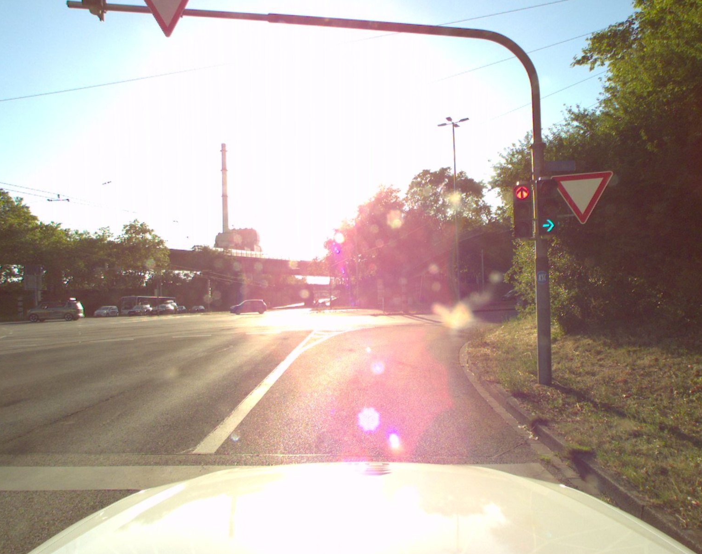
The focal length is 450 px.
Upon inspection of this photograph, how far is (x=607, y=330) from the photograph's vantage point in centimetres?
912

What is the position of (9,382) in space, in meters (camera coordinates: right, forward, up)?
(-6.49, 8.39, -1.99)

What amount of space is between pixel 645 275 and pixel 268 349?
944cm

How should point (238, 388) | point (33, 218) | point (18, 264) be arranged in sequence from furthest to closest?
point (33, 218) > point (18, 264) > point (238, 388)

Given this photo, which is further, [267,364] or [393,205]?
[393,205]

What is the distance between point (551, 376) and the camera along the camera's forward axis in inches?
281

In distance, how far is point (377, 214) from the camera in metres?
78.3

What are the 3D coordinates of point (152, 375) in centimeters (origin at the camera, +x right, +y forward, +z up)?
(-401, 897, -198)

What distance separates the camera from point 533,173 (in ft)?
22.9

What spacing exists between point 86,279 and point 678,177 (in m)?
75.7

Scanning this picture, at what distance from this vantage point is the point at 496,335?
13.5m

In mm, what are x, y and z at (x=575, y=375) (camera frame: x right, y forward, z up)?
(3581, 7135, -1553)

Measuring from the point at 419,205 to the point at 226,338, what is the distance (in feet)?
200

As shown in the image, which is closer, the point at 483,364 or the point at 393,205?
the point at 483,364

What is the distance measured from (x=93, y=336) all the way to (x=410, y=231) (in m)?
60.9

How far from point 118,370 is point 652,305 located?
10737mm

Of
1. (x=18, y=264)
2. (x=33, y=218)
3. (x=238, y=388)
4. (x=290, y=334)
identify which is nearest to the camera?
(x=238, y=388)

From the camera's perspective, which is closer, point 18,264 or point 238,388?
point 238,388

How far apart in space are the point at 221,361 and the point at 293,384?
3.92 meters

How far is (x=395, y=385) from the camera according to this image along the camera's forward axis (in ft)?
24.6

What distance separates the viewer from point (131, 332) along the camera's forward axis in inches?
880

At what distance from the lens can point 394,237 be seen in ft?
262

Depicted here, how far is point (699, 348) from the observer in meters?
6.56
